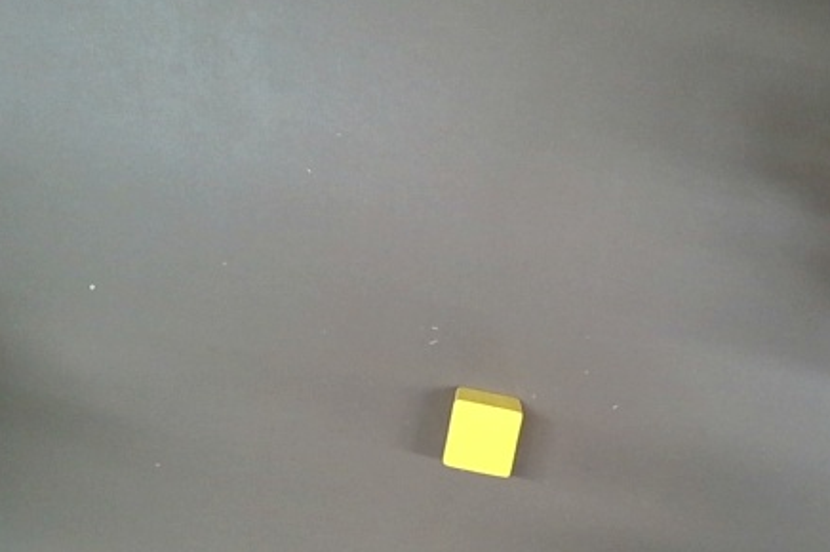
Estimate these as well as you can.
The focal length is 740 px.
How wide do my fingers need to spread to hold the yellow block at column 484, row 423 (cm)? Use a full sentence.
The span of the yellow block at column 484, row 423 from edge to edge is 5.0 cm.
